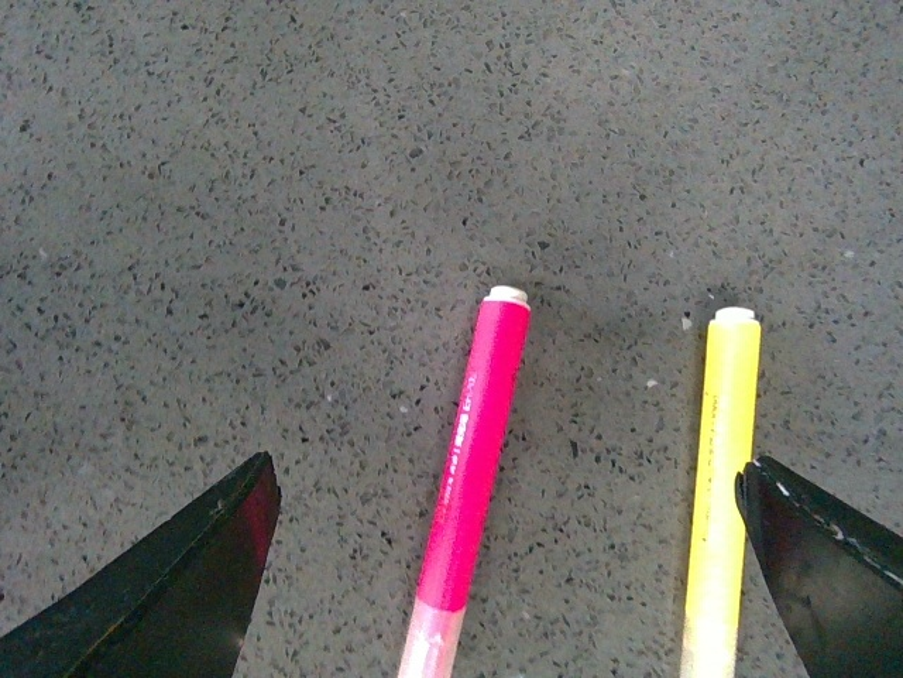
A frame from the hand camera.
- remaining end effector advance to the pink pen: 49mm
